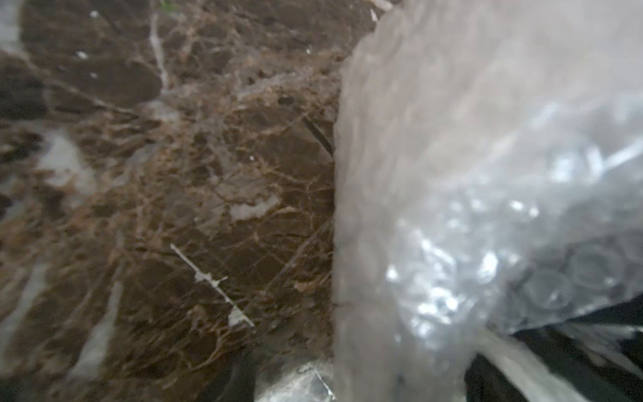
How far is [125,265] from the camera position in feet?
0.289

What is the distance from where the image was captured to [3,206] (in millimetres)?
78

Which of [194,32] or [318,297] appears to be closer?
[194,32]

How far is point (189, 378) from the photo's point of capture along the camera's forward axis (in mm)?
96

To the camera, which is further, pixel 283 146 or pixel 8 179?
pixel 283 146

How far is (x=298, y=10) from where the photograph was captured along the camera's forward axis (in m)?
0.104

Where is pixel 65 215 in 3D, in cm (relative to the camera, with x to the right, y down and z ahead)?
(-6.2, 0.3, 8.3)

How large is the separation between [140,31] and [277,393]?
0.362 feet

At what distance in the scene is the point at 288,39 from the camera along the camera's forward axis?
10.3 centimetres

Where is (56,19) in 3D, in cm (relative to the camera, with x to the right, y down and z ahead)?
(-6.3, -4.1, 8.0)

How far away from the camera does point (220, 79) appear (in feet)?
0.313

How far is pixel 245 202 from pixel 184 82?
0.120ft

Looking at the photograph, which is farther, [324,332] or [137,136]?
[324,332]

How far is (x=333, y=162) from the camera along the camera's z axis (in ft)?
0.369

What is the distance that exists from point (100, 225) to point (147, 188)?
0.044ft

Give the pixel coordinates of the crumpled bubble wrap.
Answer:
(516, 158)

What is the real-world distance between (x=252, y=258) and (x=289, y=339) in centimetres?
3.0

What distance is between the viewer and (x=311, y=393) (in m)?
0.113
